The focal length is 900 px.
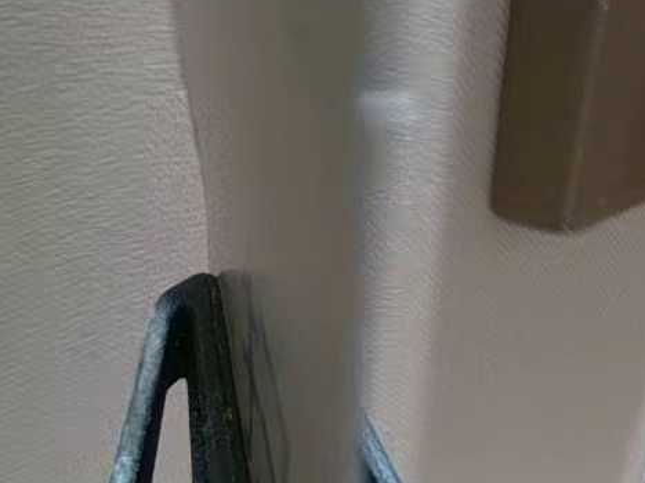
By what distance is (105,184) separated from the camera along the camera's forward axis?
0.534 ft

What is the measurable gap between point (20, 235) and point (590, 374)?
20.8 centimetres

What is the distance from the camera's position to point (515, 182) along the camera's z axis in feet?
0.707

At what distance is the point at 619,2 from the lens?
0.185 meters

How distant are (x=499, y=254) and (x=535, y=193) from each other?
31 millimetres

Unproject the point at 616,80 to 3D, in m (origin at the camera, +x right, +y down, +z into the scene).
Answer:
(0.057, -0.031, 0.198)

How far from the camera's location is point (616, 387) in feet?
1.048

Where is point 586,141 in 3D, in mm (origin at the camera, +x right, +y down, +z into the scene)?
(53, -20, 203)

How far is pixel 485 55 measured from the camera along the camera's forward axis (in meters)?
0.200

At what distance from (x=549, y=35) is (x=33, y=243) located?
0.354 feet

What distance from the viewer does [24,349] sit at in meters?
0.169

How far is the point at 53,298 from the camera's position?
167 millimetres

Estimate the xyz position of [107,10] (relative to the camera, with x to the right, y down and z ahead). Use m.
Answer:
(-0.036, -0.038, 0.148)

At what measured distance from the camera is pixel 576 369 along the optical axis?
0.297 meters

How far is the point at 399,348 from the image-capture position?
24.0cm
